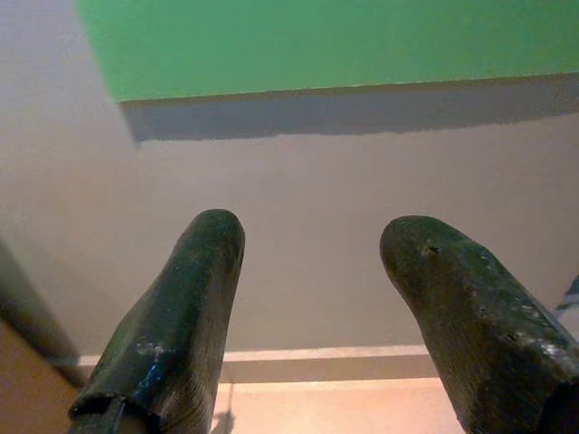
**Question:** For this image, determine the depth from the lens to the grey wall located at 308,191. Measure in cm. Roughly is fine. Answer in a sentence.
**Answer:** From the viewpoint of this photo, the grey wall located at 308,191 is 47 cm away.

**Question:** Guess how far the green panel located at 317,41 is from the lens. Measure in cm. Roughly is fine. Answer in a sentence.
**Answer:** Looking through the camera, the green panel located at 317,41 is about 36 cm away.

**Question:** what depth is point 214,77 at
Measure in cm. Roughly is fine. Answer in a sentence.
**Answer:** Point 214,77 lies at roughly 38 cm from the camera.

